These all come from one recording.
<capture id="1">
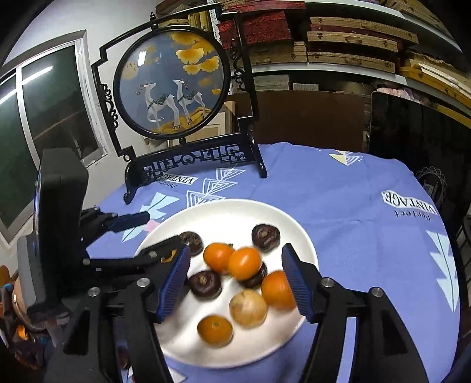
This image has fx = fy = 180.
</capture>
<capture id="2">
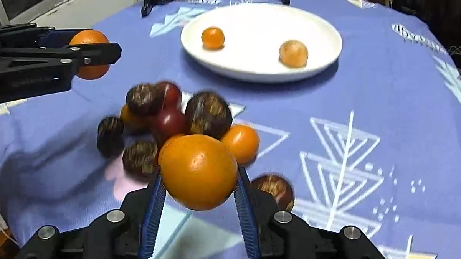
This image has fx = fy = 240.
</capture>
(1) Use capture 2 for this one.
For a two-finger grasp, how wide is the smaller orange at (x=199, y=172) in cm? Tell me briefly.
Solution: About 3.5 cm across.
